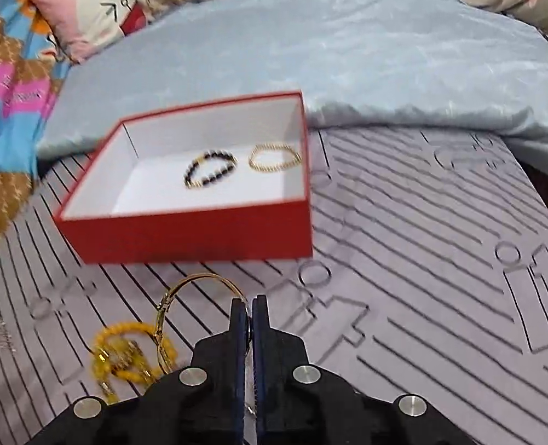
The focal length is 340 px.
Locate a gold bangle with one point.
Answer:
(173, 312)

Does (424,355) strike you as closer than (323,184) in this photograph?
Yes

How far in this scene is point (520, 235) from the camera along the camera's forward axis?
259mm

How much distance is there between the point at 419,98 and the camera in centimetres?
39.3

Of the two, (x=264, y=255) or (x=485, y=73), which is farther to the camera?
(x=485, y=73)

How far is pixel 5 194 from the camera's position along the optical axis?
43.2cm

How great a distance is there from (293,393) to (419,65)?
1.762ft

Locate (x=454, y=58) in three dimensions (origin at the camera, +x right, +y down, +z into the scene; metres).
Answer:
(0.323, -0.288, 0.488)

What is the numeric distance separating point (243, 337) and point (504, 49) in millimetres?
797

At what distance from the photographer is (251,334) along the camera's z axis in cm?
10.4

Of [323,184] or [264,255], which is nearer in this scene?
[264,255]

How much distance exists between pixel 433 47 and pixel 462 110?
24.4 centimetres

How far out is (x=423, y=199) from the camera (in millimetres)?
309

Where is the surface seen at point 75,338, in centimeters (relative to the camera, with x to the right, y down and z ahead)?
(-17.3, 10.3, 24.9)

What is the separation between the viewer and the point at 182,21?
2.828 ft

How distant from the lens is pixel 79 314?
26.7 cm

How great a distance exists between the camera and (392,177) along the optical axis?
0.34 m

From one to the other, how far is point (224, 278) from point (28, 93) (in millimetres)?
608
